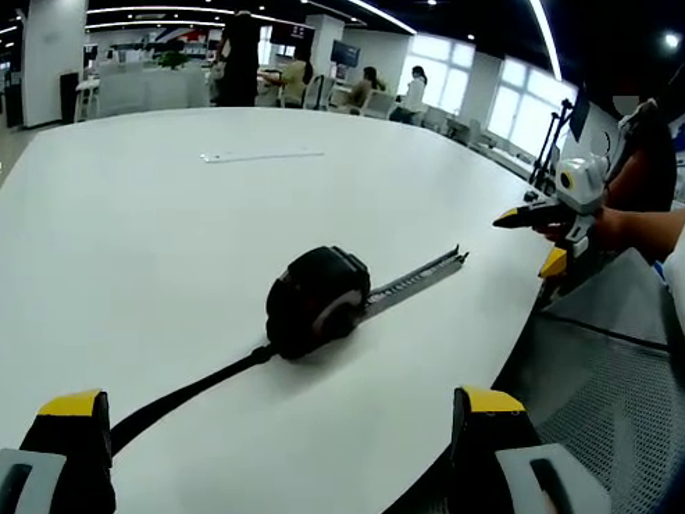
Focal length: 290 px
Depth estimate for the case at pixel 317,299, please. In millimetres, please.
209 mm
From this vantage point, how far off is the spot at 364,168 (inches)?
26.0 in
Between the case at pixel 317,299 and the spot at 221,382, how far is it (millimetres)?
98 mm
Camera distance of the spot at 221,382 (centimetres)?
19.6 cm
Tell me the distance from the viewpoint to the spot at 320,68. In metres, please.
5.420 m
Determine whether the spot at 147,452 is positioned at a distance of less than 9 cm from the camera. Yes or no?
no
